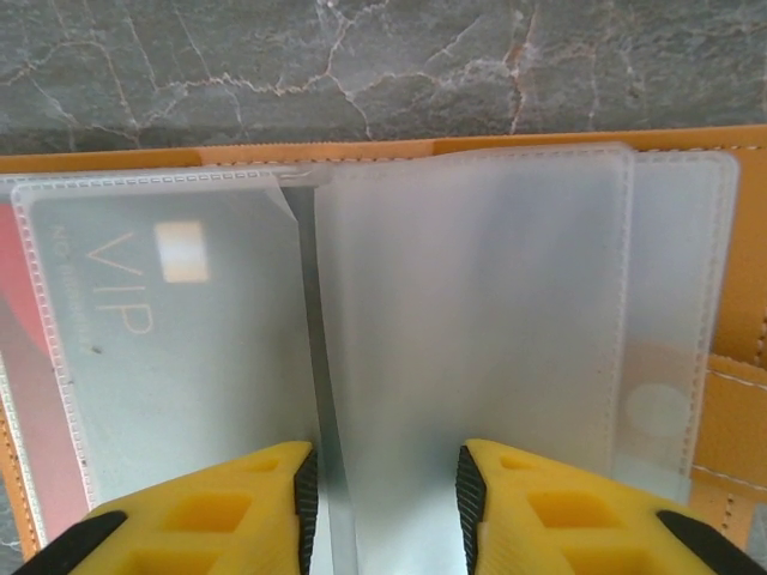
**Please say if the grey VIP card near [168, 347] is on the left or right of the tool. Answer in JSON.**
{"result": "left"}

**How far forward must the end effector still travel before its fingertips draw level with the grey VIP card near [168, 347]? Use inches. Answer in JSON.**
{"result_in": 0.2}

